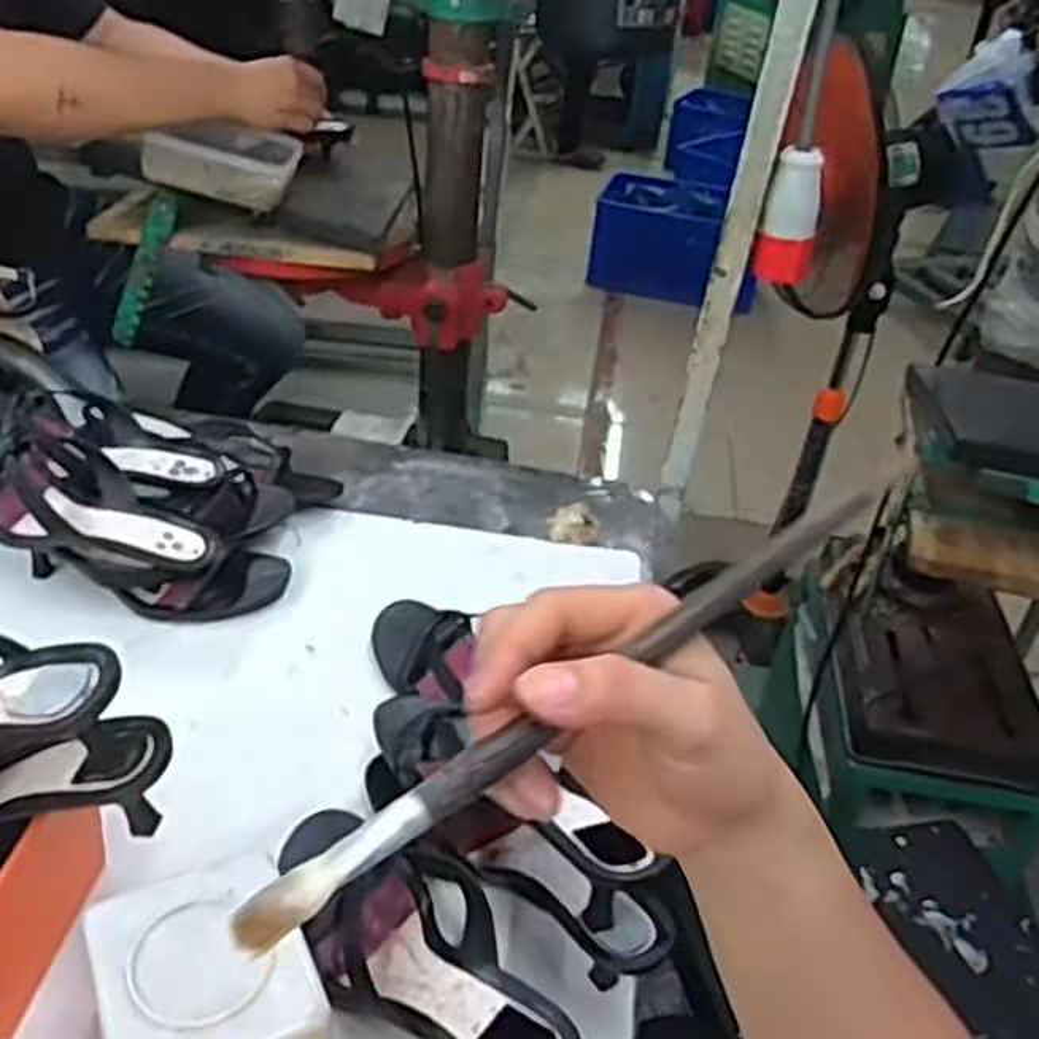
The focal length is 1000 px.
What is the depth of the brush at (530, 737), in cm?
31.9
